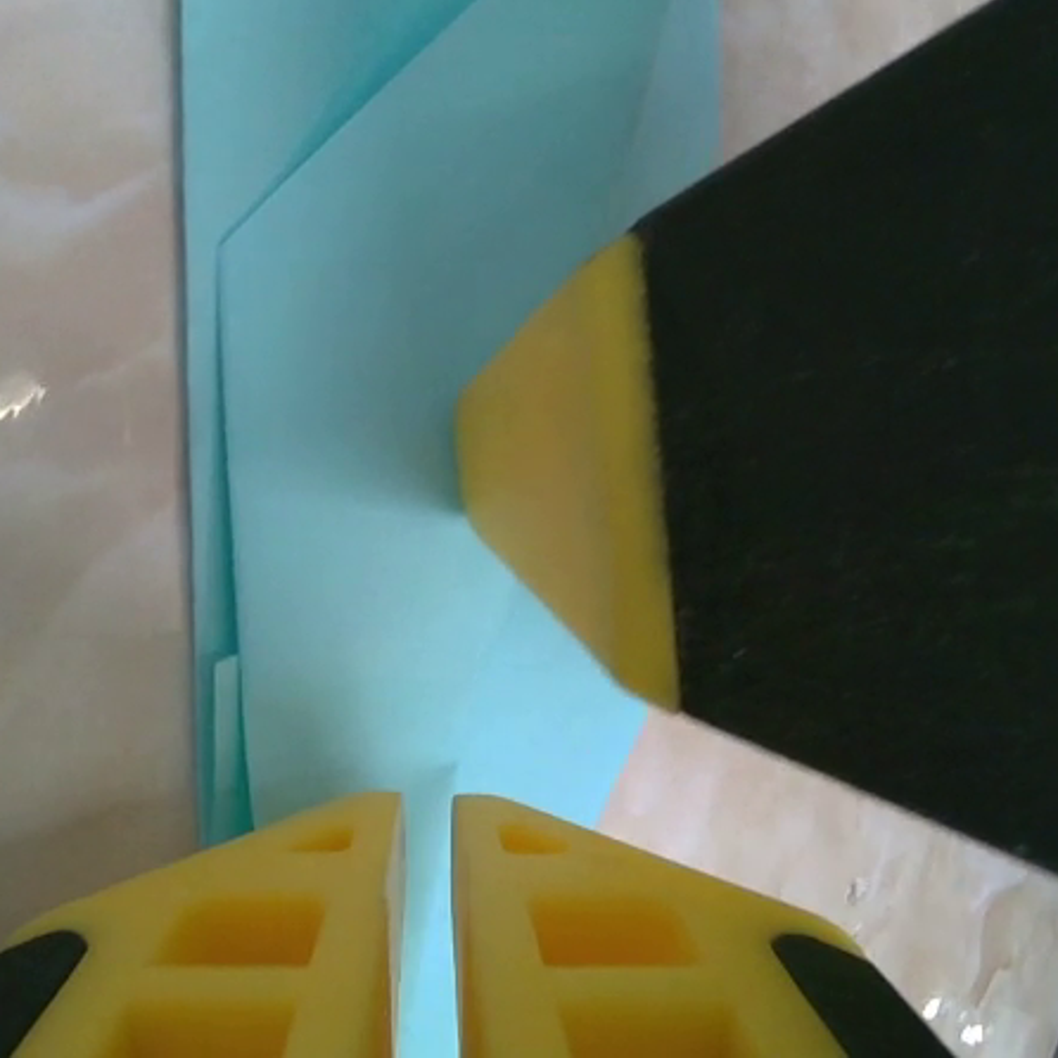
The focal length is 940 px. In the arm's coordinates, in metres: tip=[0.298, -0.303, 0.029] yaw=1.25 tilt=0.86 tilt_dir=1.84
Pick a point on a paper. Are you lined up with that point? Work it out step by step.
Paper: at (404, 667)
Going straight down, the gripper lands at: (340, 800)
Gap right in the image ~ 0.010 m
Gap up in the image ~ 0.014 m
Image right, in the arm's axes = (cos(yaw), sin(yaw)) = (cos(1.25), sin(1.25)) = (0.315, 0.949)
Image up, in the arm's axes = (-sin(yaw), cos(yaw)) = (-0.949, 0.315)
Move = gap right * image right + gap up * image up = 0.010 * (0.315, 0.949) + 0.014 * (-0.949, 0.315) = (-0.010, 0.014) m
New position = tip + move = (0.298, -0.303) + (-0.010, 0.014) = (0.288, -0.289) m
Distance to move = sqrt((-0.010)**2 + 0.014**2) = 0.017 m
Lined up (within 0.02 m)? 0.017 < 0.02, so yes
